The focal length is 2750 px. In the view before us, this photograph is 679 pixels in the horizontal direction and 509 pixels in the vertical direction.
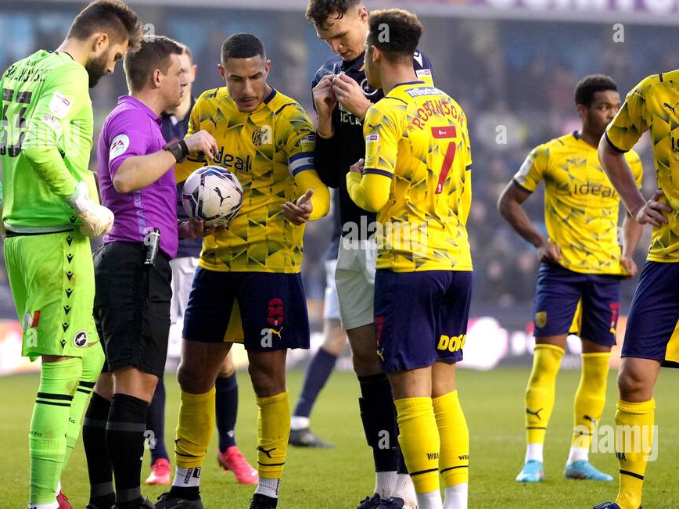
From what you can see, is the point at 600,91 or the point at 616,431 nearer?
the point at 616,431

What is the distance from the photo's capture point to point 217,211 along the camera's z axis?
1204cm

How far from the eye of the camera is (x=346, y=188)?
12.0 m

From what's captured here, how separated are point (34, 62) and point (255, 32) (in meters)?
35.6

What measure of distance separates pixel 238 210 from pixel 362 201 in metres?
1.71

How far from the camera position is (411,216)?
11.2 m

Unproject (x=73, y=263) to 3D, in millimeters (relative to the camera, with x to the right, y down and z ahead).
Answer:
(-1076, 35, 11144)

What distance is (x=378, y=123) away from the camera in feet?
35.5

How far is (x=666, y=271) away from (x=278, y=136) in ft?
6.15

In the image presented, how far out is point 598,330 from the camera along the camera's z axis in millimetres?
16723

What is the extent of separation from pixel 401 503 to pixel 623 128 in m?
1.98

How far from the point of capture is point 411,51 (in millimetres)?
11284

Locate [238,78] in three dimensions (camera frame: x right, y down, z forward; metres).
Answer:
(-0.45, -0.78, 12.26)

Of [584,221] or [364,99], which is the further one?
[584,221]

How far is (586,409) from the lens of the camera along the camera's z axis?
54.2 ft

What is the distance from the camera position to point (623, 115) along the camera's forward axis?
40.9 feet

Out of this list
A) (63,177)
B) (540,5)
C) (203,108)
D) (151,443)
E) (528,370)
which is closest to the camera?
(63,177)

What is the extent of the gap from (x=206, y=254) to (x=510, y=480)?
3.92 metres

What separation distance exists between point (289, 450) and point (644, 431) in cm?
736

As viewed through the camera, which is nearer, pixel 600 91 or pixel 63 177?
pixel 63 177

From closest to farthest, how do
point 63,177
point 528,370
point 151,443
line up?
1. point 63,177
2. point 151,443
3. point 528,370

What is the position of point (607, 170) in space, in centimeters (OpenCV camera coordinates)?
(126, -39, 1288)

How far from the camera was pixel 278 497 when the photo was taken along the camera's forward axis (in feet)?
46.5
